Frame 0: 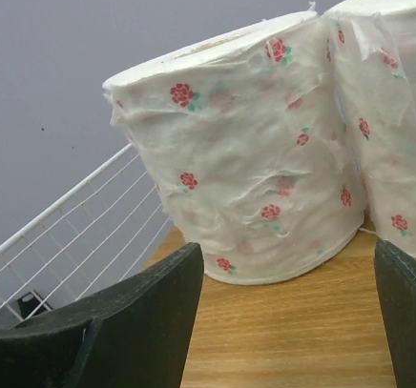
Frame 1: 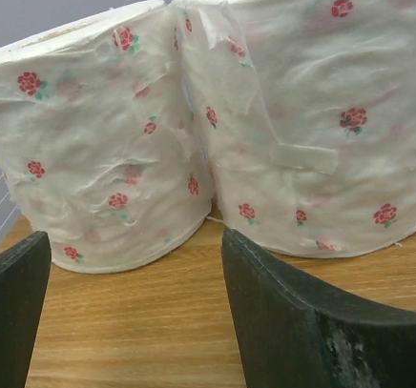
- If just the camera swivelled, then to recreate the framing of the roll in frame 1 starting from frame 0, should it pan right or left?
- Right
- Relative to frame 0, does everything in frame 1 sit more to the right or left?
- Left
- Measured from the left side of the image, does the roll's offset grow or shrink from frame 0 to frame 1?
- Shrink
